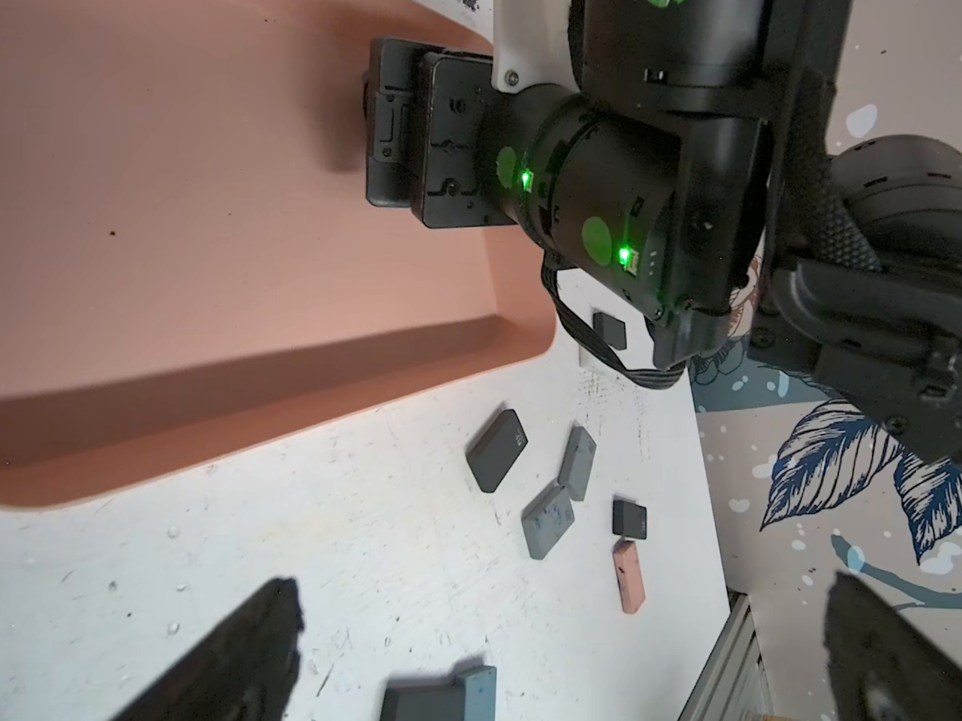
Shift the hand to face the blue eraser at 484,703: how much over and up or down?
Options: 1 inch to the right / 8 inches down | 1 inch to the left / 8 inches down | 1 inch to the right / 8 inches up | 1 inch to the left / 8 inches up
1 inch to the left / 8 inches down

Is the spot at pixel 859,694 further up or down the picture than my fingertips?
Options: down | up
down

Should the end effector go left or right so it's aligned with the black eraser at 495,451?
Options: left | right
left

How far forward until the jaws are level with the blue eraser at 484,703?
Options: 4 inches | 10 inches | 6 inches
4 inches

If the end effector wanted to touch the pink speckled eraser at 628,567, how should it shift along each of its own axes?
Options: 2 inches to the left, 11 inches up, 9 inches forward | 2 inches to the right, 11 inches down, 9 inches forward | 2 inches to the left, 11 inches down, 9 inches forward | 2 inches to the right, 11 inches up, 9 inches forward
2 inches to the right, 11 inches down, 9 inches forward

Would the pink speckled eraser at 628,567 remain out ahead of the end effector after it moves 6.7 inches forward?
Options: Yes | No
Yes

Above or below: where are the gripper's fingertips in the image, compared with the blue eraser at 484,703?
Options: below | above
above

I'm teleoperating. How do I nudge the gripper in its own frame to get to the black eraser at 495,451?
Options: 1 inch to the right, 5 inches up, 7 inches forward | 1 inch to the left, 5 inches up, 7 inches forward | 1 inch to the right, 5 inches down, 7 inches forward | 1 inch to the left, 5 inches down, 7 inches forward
1 inch to the left, 5 inches down, 7 inches forward

